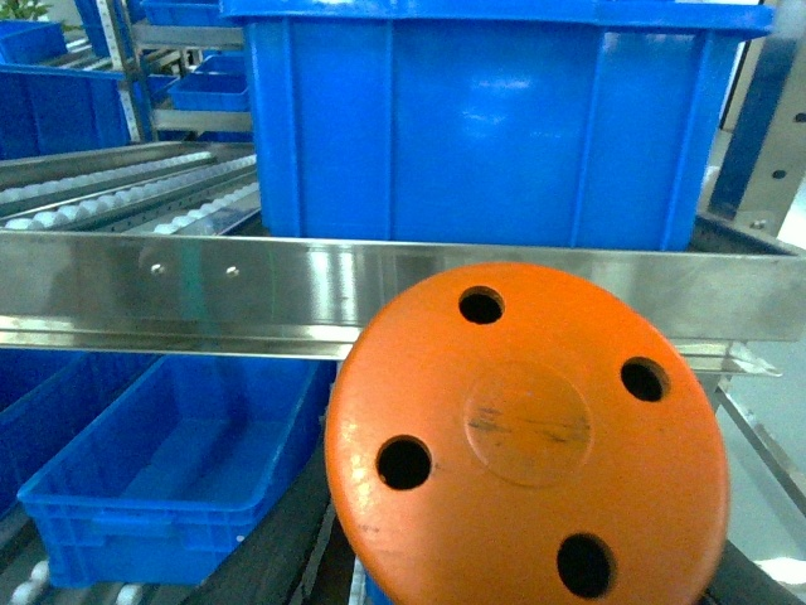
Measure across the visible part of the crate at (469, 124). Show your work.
True size ~ 31.4 cm
Edge pixels: (255, 124), (717, 124)
Apparent size = 717 - 255 = 462 px
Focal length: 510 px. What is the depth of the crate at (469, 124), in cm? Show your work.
Distance from the camera = focal length * true size / apparent size = 510 * 31.4 / 462 = 34.7 cm
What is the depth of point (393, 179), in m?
0.354
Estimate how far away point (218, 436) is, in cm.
102.5
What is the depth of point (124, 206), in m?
0.666
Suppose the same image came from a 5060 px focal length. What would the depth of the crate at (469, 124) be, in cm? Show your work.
Distance from the camera = focal length * true size / apparent size = 5060 * 31.4 / 462 = 343.9 cm
